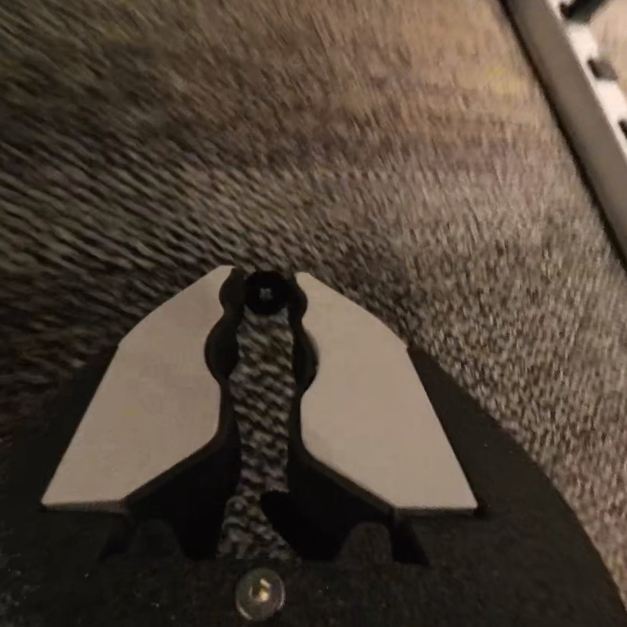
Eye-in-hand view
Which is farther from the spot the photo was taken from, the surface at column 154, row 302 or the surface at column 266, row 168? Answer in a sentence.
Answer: Comparing the surface at column 154, row 302 with the surface at column 266, row 168, the object at greater depth is the surface at column 266, row 168.
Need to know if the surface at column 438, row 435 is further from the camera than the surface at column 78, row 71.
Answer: Nope
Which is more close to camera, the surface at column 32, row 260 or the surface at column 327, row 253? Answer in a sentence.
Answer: In the comparison between the surface at column 32, row 260 and the surface at column 327, row 253, the closer to the camera is the surface at column 32, row 260.
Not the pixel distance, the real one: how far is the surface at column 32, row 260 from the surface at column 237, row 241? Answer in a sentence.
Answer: In the real scene, the surface at column 32, row 260 and the surface at column 237, row 241 are separated by 9.9 cm, point to point.
